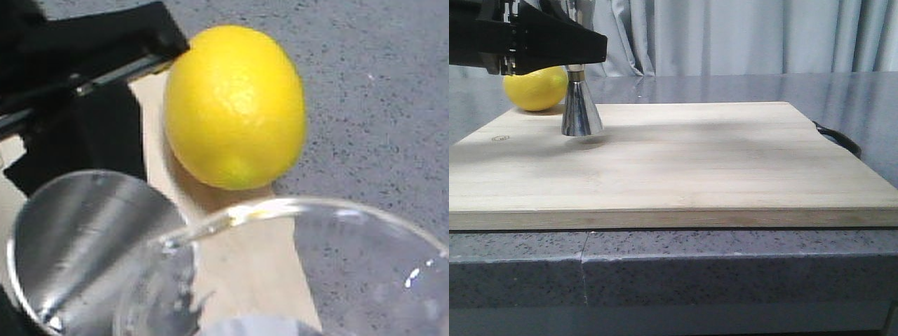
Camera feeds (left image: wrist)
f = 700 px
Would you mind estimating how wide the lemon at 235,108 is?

Around 63 mm.

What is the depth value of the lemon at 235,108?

Around 294 mm.

